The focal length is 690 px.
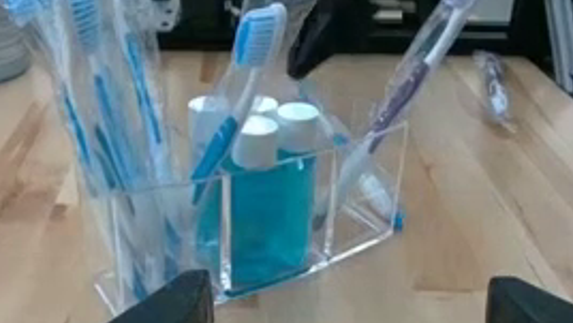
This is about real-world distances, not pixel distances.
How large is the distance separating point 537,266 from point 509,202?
7.3cm

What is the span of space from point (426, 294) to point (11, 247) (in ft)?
0.823

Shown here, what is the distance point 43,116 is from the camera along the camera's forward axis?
581mm

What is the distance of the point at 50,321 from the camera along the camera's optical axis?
1.195 ft

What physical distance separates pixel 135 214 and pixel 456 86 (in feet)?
1.404

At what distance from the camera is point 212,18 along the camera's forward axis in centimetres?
75.8

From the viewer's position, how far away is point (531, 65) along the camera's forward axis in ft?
2.481

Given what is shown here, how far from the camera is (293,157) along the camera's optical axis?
0.365 meters

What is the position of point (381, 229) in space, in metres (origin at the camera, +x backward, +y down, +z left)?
(-0.454, 0.045, -0.062)

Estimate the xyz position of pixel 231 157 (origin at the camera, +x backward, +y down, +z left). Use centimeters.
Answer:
(-35.6, -0.2, 2.8)

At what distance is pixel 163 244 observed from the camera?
0.360 meters

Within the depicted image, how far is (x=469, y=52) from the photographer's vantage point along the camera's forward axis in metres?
0.773

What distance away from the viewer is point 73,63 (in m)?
0.294

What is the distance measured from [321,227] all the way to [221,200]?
88mm

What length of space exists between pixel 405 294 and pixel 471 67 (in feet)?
1.326

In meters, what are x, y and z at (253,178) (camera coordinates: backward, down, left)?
(-0.364, 0.009, 0.017)

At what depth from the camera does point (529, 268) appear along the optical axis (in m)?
0.429

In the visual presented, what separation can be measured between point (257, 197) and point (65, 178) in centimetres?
19.2
